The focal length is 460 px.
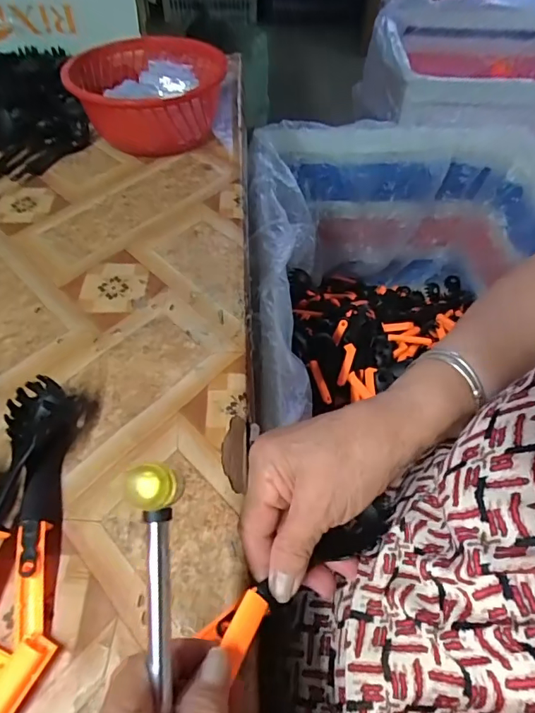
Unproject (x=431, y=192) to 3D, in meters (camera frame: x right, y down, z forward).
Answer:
(0.409, -0.409, 1.150)

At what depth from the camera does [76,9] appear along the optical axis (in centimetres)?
67.8

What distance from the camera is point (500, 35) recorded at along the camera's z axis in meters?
2.142

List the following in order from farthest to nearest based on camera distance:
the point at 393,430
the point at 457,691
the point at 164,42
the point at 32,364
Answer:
the point at 164,42 → the point at 32,364 → the point at 393,430 → the point at 457,691

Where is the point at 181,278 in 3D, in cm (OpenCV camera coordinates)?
(-7.8, -7.1, 42.1)

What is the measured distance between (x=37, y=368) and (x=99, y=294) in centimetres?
8.8

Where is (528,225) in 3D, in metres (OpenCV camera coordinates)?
(0.588, -0.295, 1.039)

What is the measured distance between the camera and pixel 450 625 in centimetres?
19.2

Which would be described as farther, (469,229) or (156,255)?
(469,229)

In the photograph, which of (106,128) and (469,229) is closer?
(106,128)

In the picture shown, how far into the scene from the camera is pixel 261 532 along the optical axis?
26.3cm

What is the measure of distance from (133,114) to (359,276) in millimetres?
952

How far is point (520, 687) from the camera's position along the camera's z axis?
16.9cm

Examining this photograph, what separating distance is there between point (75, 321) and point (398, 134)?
1.019m

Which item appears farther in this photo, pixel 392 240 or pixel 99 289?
pixel 392 240

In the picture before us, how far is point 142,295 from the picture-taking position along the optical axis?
40.7cm

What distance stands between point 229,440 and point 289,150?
973 millimetres

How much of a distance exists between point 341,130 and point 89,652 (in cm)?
115.5

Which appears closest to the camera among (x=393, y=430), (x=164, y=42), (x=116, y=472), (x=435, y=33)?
(x=393, y=430)

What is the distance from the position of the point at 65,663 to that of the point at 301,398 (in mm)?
470

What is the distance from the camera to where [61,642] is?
0.246 meters

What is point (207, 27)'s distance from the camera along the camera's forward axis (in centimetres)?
112.3

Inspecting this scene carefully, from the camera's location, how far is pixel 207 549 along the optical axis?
0.910 feet
